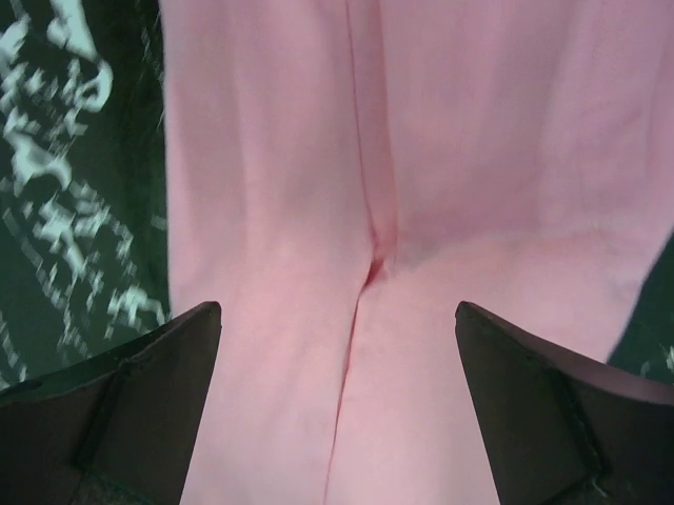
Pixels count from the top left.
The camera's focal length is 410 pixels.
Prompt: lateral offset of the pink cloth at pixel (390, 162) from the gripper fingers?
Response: 2.3 centimeters right

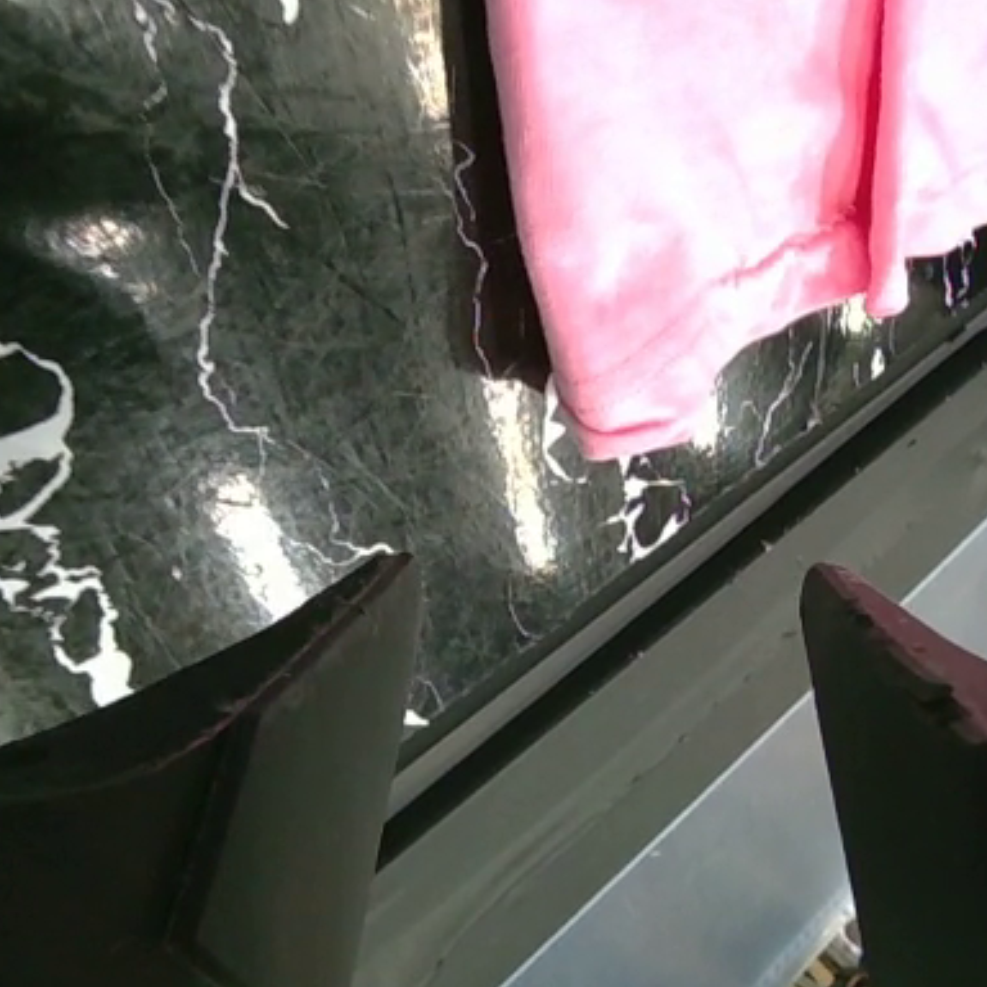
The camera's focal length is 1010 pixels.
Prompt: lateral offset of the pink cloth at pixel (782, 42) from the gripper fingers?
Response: 3.6 centimeters right

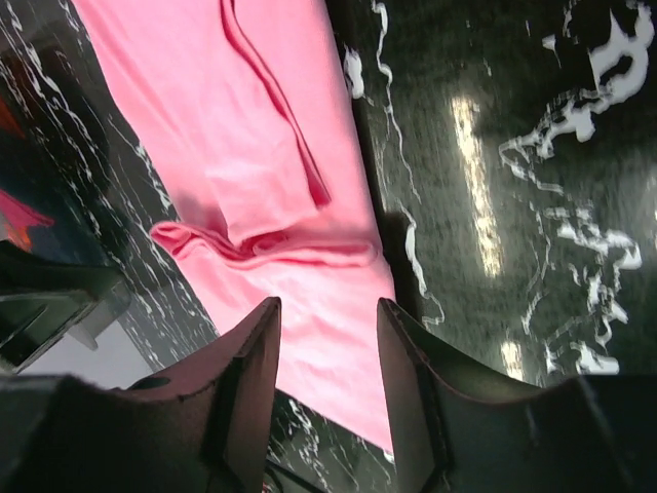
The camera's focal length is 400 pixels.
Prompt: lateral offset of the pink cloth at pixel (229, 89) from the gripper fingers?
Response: 5.6 centimeters left

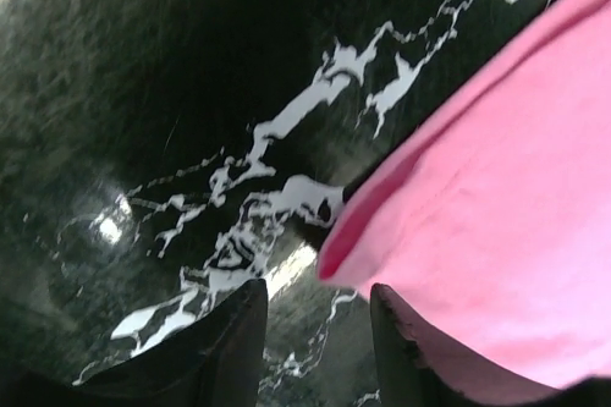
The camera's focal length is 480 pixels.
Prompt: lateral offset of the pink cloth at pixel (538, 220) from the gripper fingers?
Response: 7.9 centimeters right

